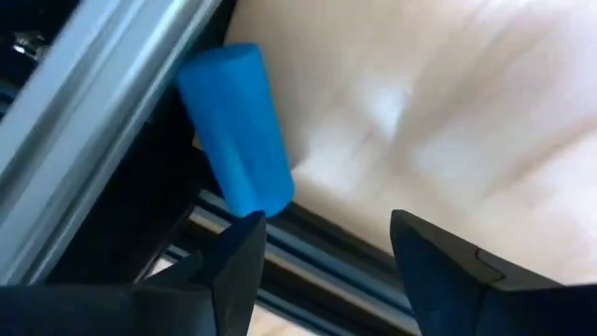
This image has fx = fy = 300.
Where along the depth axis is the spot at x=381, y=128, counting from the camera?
12.3 centimetres
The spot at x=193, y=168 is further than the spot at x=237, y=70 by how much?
3.5 centimetres
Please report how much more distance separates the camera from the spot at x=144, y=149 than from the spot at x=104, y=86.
3.9 centimetres
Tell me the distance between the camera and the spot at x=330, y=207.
15.5 centimetres
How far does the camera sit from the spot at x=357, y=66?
11.1 centimetres
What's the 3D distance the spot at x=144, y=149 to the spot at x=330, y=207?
9.0 centimetres
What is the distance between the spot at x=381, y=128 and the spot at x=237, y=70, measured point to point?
6.1 centimetres
